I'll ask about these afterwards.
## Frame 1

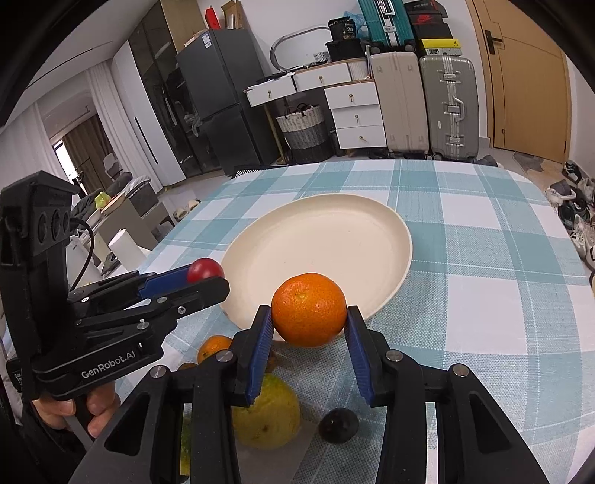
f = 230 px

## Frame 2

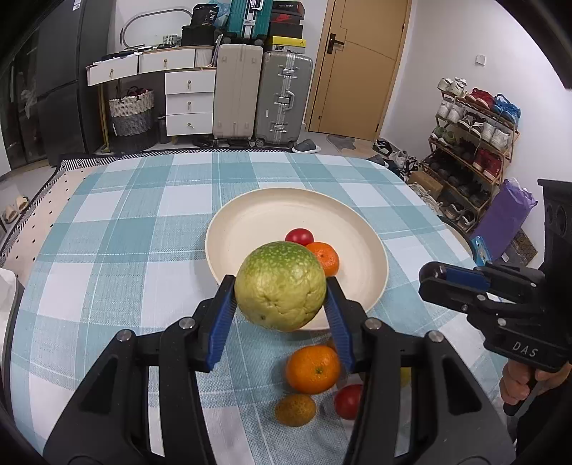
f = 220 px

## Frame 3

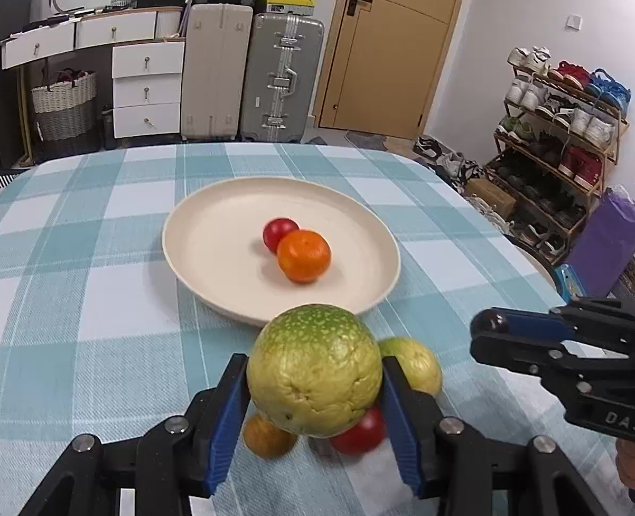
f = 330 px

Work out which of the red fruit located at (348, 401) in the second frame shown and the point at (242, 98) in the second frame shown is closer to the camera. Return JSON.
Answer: {"result": "red fruit located at (348, 401) in the second frame shown"}
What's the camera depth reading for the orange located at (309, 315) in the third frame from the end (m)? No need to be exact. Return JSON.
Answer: {"result_m": 0.11}
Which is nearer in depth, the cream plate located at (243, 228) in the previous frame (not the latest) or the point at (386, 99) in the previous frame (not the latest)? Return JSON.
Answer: {"result": "cream plate located at (243, 228) in the previous frame (not the latest)"}
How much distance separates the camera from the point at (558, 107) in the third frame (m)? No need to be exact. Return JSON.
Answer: {"result_m": 1.26}
